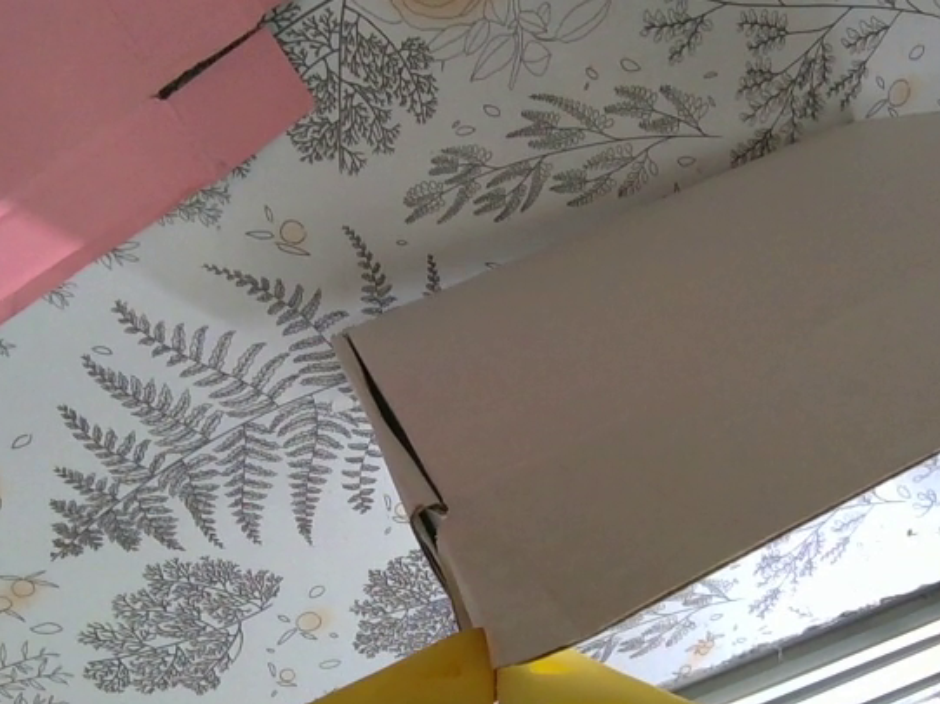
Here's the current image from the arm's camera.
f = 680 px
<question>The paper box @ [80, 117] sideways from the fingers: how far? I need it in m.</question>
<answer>0.105 left</answer>
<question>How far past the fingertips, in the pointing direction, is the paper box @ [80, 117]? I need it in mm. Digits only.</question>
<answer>117</answer>
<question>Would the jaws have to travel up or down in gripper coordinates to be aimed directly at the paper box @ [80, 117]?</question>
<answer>up</answer>
